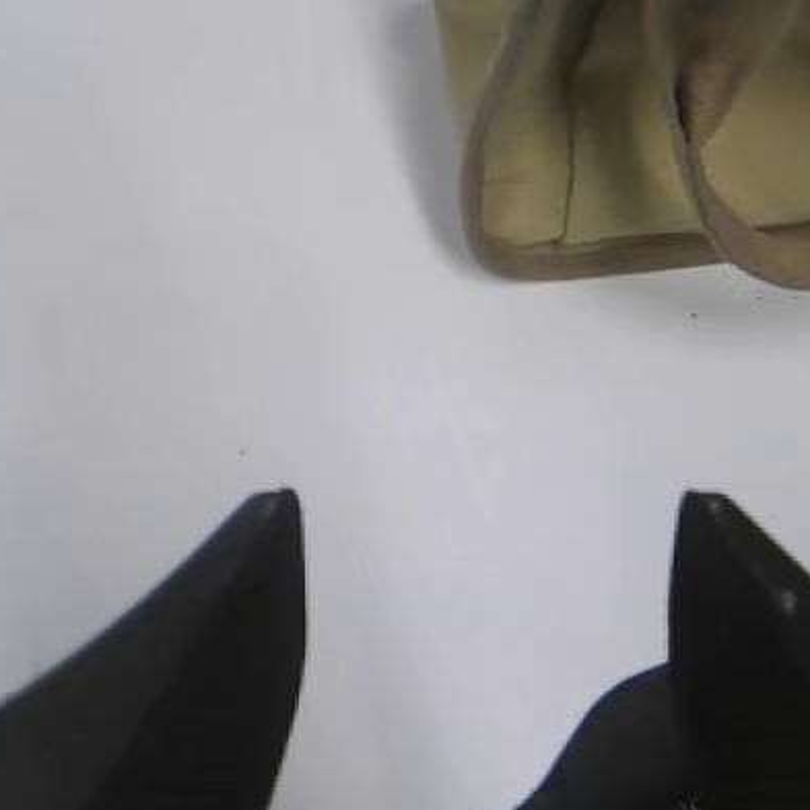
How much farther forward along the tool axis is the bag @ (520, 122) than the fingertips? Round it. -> Something like 24 centimeters.
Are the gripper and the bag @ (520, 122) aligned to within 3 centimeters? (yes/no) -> Yes.
